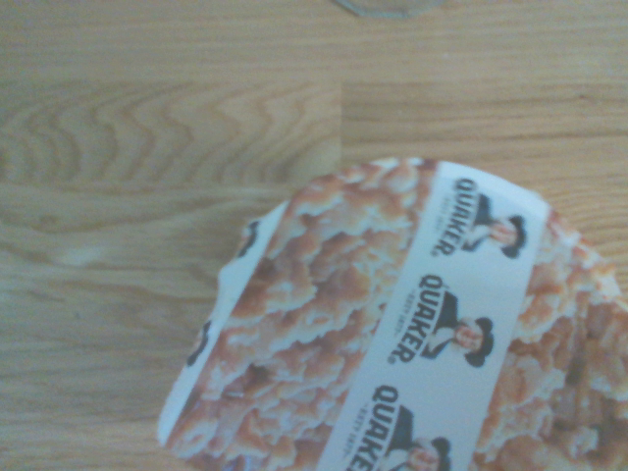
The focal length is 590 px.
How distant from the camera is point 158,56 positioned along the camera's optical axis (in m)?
0.275

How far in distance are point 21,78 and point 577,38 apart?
0.829ft

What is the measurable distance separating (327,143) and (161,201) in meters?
0.073

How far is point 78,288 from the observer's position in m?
0.227

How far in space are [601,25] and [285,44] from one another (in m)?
0.146

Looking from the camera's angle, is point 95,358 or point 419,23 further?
point 419,23

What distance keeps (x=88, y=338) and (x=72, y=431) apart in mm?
32

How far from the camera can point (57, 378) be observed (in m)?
0.212

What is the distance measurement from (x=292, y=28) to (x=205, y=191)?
0.307 feet

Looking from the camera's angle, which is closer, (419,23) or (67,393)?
(67,393)

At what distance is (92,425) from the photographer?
0.672ft

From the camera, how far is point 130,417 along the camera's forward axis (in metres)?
0.206

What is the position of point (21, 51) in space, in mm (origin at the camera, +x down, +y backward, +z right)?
(-86, -278, -136)

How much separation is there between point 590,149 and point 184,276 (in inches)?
6.76

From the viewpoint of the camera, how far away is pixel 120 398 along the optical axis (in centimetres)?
20.8

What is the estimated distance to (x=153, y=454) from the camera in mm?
200

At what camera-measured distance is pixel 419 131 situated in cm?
25.3

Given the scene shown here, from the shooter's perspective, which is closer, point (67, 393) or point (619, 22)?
point (67, 393)

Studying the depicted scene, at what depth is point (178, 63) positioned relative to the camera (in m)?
0.273

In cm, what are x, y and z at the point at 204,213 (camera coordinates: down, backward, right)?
(-0.9, -23.9, -4.4)

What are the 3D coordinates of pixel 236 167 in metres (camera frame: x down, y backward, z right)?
(-0.029, -0.248, -0.032)
